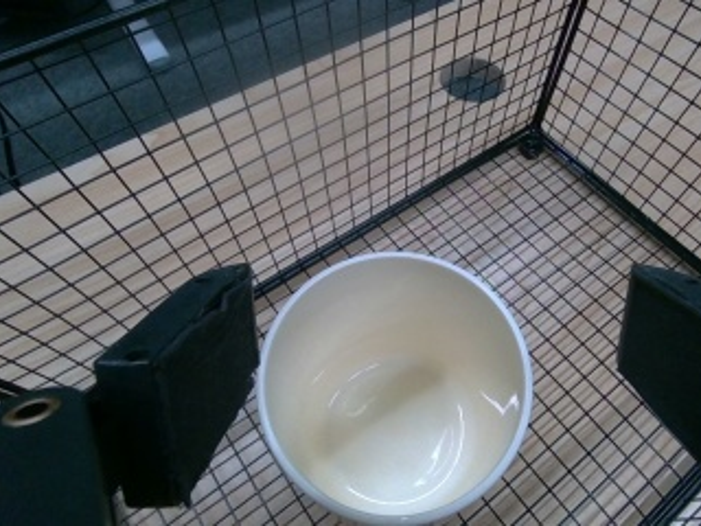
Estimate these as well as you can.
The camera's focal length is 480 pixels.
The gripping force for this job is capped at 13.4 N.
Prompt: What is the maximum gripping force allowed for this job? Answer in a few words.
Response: 13.4 N

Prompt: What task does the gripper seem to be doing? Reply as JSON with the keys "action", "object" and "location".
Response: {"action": "picking up or placing", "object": "white cup", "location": "black wire basket"}

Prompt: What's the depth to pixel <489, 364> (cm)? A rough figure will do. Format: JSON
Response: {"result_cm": 17}

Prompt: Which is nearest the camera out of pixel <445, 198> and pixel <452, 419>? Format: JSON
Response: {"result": "pixel <452, 419>"}

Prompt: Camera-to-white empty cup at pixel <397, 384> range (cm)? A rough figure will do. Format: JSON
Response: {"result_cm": 23}

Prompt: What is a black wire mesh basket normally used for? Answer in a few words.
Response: Holding or storing items

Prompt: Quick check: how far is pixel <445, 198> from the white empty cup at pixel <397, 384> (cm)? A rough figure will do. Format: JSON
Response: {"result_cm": 12}

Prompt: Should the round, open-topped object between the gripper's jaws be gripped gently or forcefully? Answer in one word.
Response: Gently

